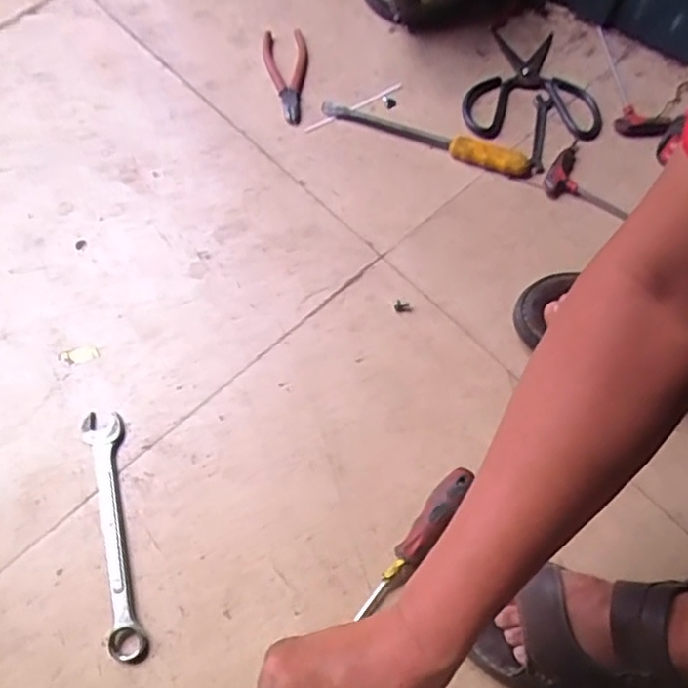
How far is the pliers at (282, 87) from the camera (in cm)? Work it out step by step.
Edge pixels: (295, 29), (298, 123)
Physical size parallel to the image plane ≈ 12.0 cm
Size in the image = √((298 − 295)² + (123 − 29)²) = 94 px
Focal length ≈ 630 px
Distance from the camera = focal length × physical size ÷ size in the image = 630 × 12.0 ÷ 94 = 80.4 cm
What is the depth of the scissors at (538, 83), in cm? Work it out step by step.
Edge pixels: (462, 111), (600, 111)
Physical size parallel to the image plane ≈ 18.2 cm
Size in the image = 600 − 462 = 138 px
Distance from the camera = focal length × physical size ÷ size in the image = 630 × 18.2 ÷ 138 = 83.1 cm
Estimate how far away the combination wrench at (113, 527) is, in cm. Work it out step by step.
Edge pixels: (102, 418), (129, 663)
Physical size parallel to the image plane ≈ 23.5 cm
Size in the image = √((129 − 102)² + (663 − 418)²) = 246 px
Distance from the camera = focal length × physical size ÷ size in the image = 630 × 23.5 ÷ 246 = 60.2 cm
